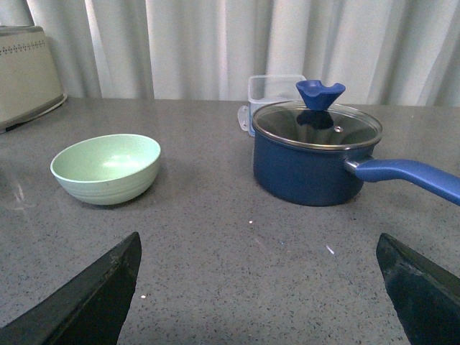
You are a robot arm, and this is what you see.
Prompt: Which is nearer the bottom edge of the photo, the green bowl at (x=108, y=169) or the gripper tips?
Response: The gripper tips are closer to the bottom edge than the green bowl at (x=108, y=169).

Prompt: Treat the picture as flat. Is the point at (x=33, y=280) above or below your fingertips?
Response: In the picture, the point at (x=33, y=280) is below the fingertips.

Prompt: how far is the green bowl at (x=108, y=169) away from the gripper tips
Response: Looks like 383 millimeters.

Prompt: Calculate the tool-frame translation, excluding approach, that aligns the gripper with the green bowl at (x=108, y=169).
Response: It's 193 millimeters left and 137 millimeters down in the gripper's frame.

